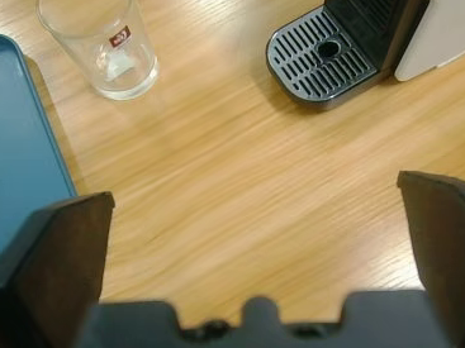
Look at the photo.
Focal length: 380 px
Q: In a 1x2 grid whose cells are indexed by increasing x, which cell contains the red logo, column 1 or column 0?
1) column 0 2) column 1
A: 1
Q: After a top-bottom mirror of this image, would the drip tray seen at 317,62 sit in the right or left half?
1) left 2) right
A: 2
